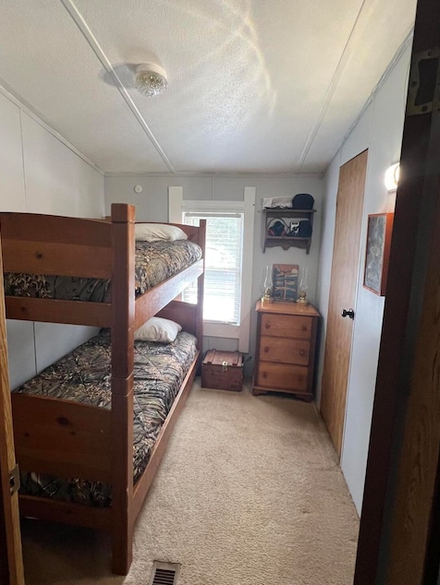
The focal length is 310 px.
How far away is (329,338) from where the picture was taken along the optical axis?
2650mm

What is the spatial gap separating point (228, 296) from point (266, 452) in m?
1.60

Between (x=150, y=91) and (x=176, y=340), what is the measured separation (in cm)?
213

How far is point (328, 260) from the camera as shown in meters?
2.83

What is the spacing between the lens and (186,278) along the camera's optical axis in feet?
7.61

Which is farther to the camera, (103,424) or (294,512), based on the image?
(294,512)

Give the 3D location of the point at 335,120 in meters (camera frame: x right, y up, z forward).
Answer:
(0.78, 1.19, 2.13)

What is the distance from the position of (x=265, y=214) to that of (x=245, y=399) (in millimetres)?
1854

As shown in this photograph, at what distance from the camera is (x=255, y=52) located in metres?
1.44

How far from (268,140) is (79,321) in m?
2.03

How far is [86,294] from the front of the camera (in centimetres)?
130

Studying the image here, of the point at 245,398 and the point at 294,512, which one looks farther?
the point at 245,398

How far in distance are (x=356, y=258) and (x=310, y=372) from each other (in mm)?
1368

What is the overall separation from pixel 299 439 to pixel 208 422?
0.73 meters

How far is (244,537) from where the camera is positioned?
5.67 ft

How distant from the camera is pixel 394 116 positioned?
1516 mm

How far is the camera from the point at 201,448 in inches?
93.7

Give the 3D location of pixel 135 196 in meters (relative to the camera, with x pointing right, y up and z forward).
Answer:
(-0.94, 1.06, 3.30)

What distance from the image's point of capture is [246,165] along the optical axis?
2.97 meters

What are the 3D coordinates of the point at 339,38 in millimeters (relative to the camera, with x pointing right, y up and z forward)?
(523, 1127, 1349)

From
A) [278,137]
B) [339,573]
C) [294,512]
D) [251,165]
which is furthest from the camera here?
[251,165]

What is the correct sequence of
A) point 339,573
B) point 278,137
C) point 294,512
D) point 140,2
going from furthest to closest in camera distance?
point 278,137, point 294,512, point 339,573, point 140,2

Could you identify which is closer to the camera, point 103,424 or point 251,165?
point 103,424
